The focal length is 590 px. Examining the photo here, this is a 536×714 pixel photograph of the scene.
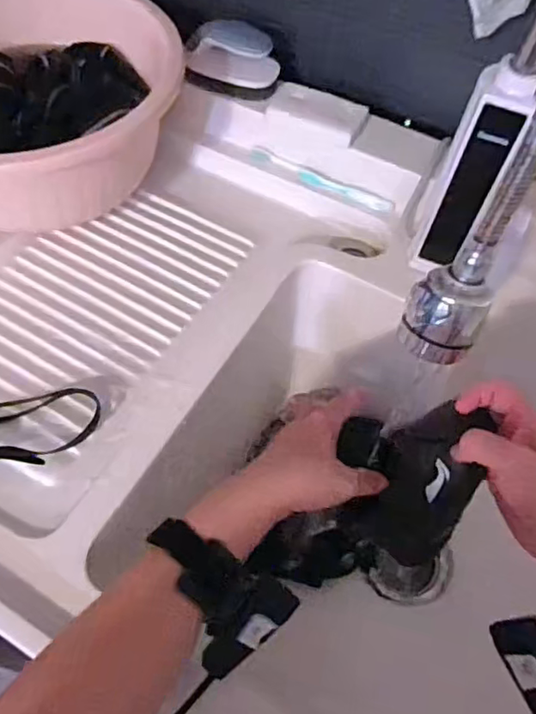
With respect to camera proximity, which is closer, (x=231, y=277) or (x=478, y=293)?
(x=478, y=293)

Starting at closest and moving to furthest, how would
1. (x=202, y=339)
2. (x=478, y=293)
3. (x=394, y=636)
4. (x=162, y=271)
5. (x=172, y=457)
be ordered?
(x=478, y=293) < (x=172, y=457) < (x=202, y=339) < (x=162, y=271) < (x=394, y=636)

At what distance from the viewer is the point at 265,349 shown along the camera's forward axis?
648 millimetres

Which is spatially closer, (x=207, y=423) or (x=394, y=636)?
(x=207, y=423)

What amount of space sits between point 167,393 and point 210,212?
0.292m

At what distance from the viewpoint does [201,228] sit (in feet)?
2.224

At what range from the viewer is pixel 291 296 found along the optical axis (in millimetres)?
649

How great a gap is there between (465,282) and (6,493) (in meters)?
0.390

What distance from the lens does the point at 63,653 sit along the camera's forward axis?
1.014 ft

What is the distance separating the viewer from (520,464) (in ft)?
1.230

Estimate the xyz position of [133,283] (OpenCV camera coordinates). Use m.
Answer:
(-0.147, -0.077, 0.625)

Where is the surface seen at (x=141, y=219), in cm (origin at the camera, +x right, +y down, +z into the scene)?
(-14.9, -15.7, 67.6)

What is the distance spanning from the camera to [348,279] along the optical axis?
25.87 inches

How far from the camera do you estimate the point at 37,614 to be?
41.9 cm

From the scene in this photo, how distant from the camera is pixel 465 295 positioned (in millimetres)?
371

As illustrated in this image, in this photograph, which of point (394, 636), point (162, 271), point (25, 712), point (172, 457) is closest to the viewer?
point (25, 712)

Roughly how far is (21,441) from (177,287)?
0.745 ft

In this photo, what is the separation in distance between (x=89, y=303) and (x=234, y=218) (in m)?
0.224

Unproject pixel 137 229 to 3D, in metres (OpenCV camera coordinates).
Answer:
(-0.152, -0.144, 0.670)

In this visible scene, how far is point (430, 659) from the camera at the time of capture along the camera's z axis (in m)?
0.711

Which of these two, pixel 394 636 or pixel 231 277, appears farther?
pixel 394 636

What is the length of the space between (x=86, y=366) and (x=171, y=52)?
324 millimetres

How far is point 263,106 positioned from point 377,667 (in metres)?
0.691
